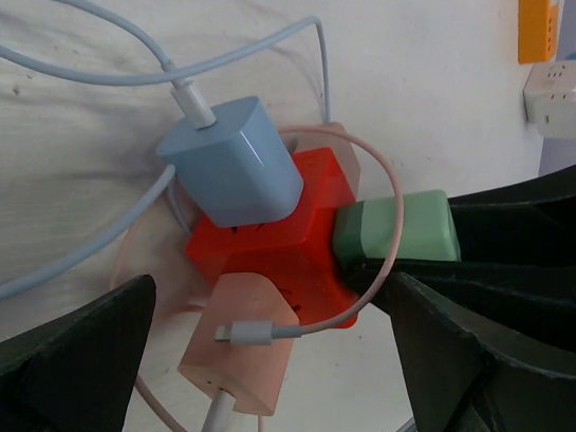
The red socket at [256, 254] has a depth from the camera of 157 millimeters.
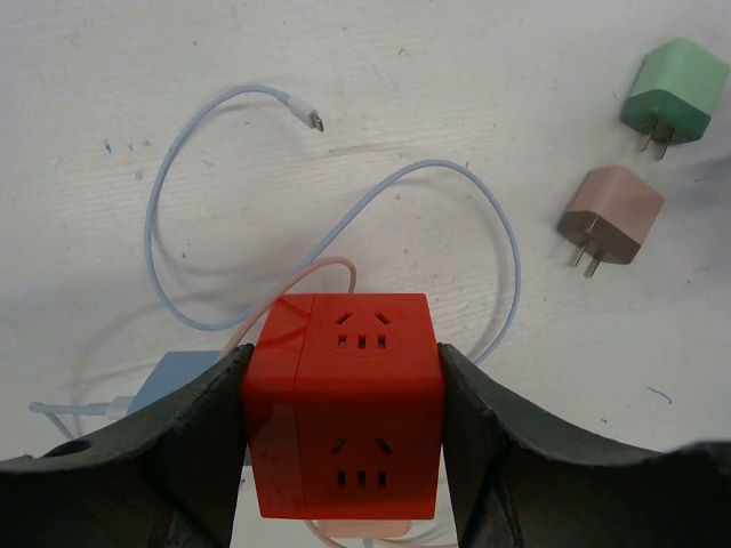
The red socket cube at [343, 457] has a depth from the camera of 129 millimeters.
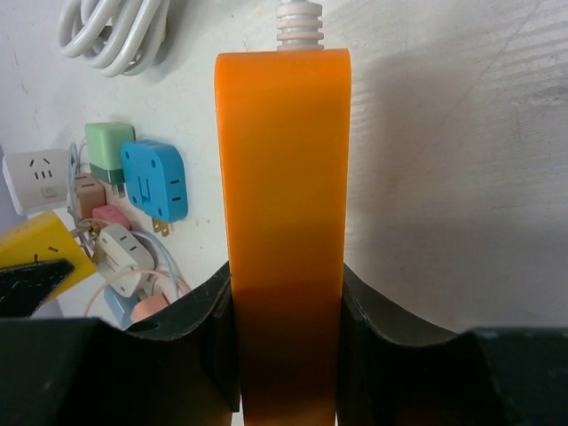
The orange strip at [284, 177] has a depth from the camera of 87 millimeters.
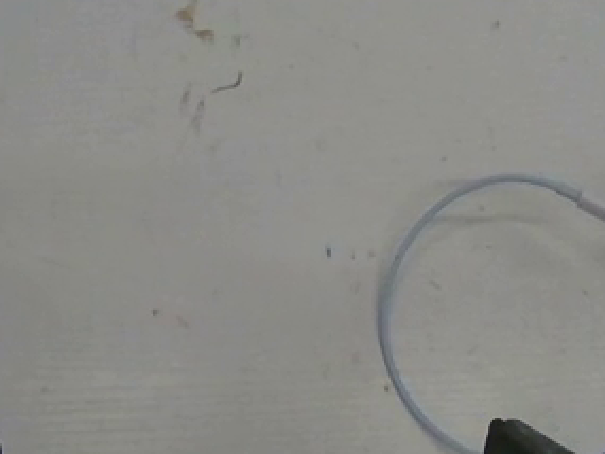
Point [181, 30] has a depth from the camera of 390 millimeters.
